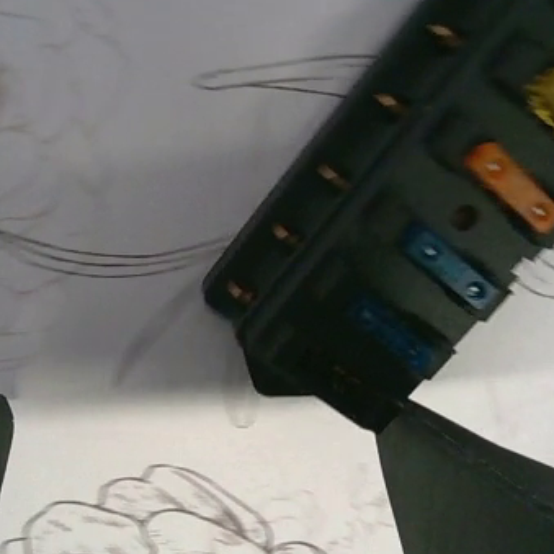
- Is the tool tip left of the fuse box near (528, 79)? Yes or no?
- Yes.
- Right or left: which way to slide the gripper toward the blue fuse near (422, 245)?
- Right.
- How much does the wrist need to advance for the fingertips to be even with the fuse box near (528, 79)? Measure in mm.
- 23 mm.
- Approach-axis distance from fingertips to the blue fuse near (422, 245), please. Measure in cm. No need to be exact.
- 1 cm.
